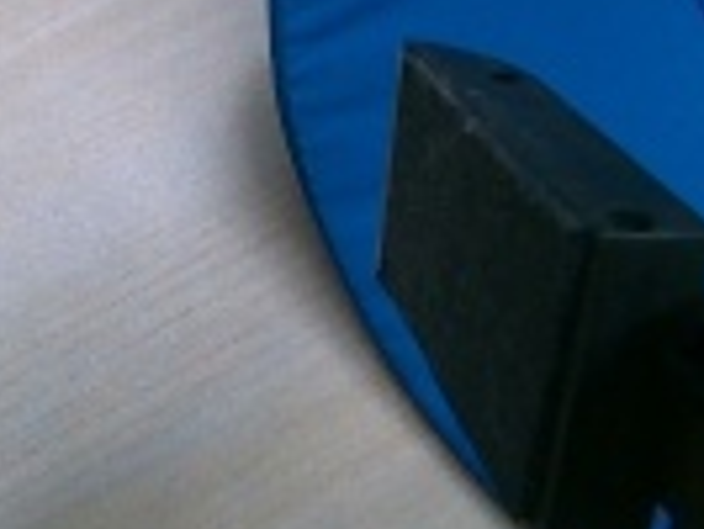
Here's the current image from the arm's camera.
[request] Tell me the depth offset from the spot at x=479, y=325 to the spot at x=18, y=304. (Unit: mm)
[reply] 47 millimetres.
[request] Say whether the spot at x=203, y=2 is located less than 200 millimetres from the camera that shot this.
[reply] Yep.
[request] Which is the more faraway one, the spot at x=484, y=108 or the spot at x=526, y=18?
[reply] The spot at x=526, y=18.
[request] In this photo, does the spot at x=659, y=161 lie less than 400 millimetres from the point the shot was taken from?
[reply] Yep.
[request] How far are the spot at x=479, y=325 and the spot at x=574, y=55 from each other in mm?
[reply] 77 millimetres.
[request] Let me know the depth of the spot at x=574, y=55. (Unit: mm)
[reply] 164 millimetres.
